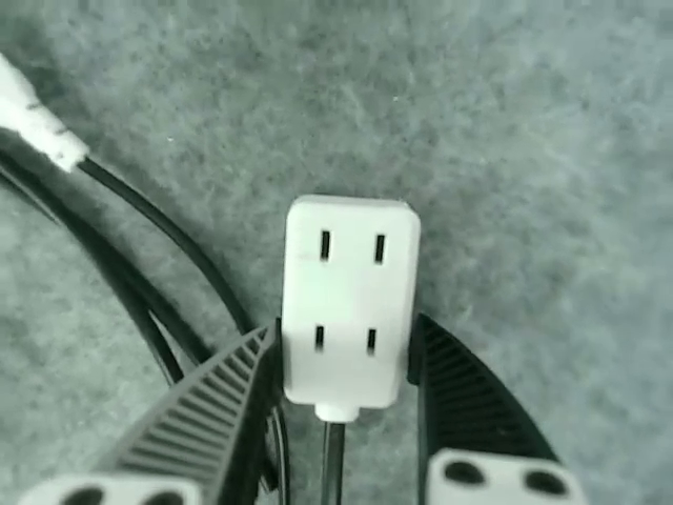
Q: Give an estimate of the overall length of the outlet socket. [millimetres]
A: It measures roughly 54 mm.
Q: how far apart the outlet socket at (349, 306) and the grey bench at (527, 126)
[millimetres]
A: They're about 61 mm apart.
Q: how far away is the outlet socket from the camera in this shot
[millimetres]
A: Roughly 107 mm.
Q: How far back from the lens is the grey bench in millimetres?
A: The grey bench sits about 115 mm away.
Q: I'd like to know the width of the outlet socket. [millimetres]
A: Probably around 30 mm.
